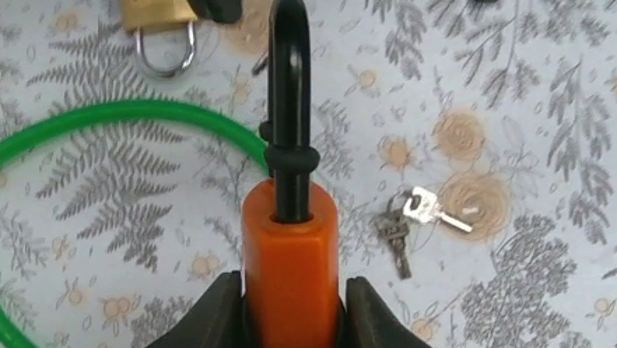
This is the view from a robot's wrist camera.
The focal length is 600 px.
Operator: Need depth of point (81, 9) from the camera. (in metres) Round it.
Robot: 0.39 m
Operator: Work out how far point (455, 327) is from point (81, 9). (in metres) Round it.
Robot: 0.30 m
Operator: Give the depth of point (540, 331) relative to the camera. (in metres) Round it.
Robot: 0.34 m
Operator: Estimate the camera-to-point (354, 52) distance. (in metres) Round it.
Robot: 0.37 m
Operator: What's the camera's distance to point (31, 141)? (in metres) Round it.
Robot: 0.37 m
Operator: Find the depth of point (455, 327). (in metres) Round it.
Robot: 0.34 m
